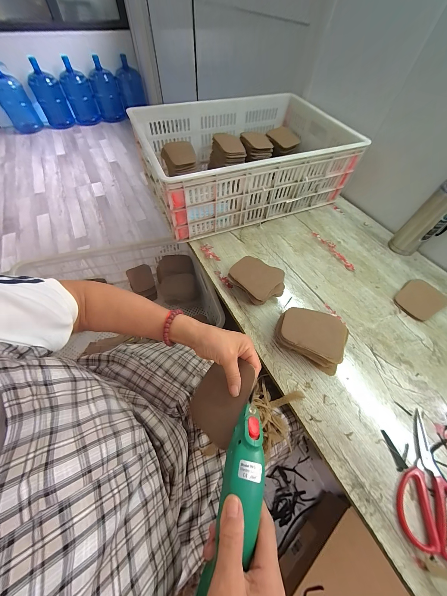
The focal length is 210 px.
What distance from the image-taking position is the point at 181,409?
40.7cm

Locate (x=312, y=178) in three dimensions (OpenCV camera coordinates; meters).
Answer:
(0.268, -0.360, 0.628)

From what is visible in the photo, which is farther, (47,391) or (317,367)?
(317,367)

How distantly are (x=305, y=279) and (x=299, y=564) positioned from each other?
812 millimetres

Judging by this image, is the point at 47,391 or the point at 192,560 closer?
the point at 47,391

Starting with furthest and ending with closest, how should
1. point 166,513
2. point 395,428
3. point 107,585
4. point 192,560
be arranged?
point 395,428
point 192,560
point 166,513
point 107,585

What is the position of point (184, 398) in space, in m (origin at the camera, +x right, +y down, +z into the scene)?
(-0.076, 0.196, 0.406)

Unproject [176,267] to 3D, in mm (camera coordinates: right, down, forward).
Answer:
(-199, -128, 876)

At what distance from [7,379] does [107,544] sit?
152mm

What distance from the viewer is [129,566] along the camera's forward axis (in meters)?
0.176

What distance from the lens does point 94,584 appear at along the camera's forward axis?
152 millimetres

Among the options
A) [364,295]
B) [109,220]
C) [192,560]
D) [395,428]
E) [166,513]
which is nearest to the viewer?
[166,513]

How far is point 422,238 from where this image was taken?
1.894ft

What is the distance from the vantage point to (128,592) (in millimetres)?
168

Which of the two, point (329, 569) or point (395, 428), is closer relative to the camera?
point (395, 428)

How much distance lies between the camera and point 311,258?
1.971ft

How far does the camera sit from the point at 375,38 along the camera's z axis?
633 mm

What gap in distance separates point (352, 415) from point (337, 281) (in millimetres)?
320

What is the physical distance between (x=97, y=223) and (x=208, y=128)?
120.2cm

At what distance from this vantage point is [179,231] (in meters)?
0.569

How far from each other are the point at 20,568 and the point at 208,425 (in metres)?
0.199

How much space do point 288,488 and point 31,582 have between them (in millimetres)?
859

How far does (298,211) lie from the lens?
712 mm
